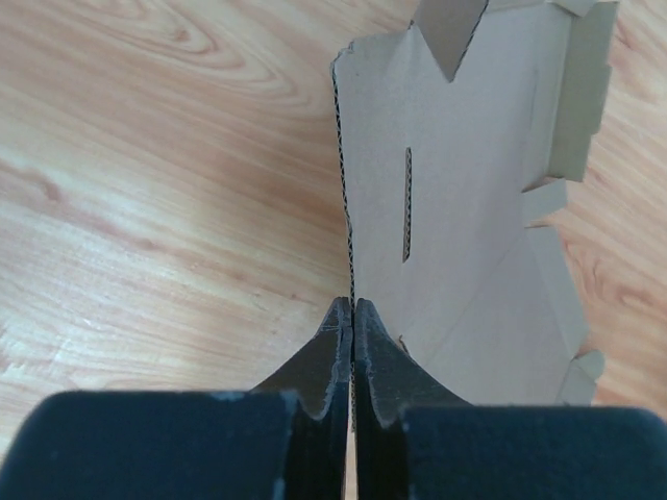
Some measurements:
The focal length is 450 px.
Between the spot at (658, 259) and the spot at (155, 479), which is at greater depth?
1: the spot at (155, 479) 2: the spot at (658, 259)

2: the spot at (658, 259)

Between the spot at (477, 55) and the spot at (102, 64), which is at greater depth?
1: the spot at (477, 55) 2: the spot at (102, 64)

1: the spot at (477, 55)

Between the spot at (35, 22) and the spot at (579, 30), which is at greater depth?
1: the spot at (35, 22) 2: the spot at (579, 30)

2: the spot at (579, 30)

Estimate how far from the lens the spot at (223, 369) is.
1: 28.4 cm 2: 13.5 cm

1: 28.4 cm

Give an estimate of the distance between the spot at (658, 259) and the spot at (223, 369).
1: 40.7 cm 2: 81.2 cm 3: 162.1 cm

1: 40.7 cm

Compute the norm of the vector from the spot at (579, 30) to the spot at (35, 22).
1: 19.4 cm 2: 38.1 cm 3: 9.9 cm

2: 38.1 cm

